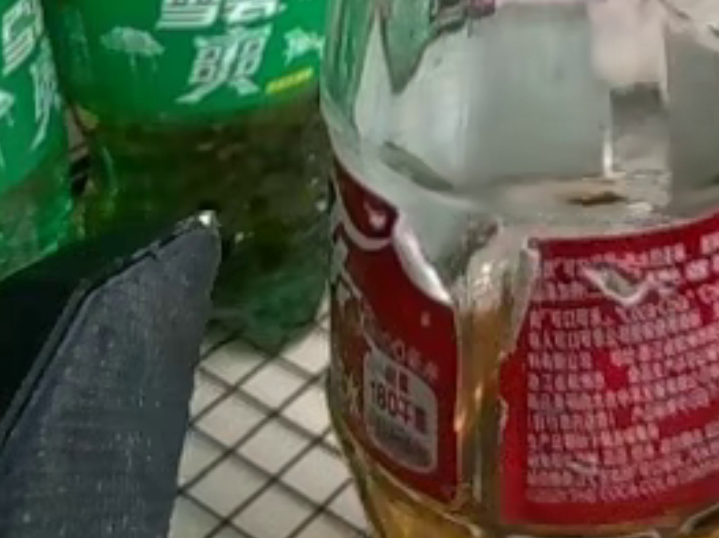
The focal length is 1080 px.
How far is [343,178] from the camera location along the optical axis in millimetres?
103

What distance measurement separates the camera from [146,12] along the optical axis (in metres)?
0.191

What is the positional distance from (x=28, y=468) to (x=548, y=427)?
5.1 centimetres

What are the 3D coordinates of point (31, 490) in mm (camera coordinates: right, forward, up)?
(-19, 68, -13)

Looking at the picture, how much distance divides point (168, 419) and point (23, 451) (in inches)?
1.14

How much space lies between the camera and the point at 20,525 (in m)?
0.067

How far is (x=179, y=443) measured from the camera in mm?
99

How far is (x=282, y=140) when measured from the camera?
0.718 feet

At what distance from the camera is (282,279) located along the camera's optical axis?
24.2cm

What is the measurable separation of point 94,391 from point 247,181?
146 millimetres

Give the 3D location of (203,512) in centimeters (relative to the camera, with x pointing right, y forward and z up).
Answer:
(-2.9, 21.5, -4.6)

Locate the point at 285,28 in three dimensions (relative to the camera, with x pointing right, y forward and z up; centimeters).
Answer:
(-1.3, 19.9, 4.5)

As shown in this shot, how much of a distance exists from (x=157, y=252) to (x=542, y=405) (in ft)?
0.124

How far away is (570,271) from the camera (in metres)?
0.095

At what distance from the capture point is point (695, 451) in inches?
4.13

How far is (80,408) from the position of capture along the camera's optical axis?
7.5 cm

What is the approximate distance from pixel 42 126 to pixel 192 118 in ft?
0.096
